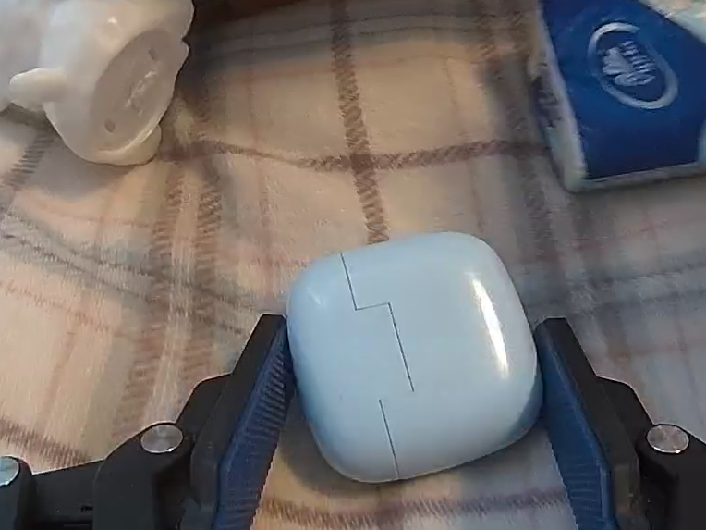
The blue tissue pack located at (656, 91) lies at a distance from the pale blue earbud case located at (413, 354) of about 3.4 in.
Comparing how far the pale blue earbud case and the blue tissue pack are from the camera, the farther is the blue tissue pack.
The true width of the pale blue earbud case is 1.8 in.
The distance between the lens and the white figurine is 4.5 in.
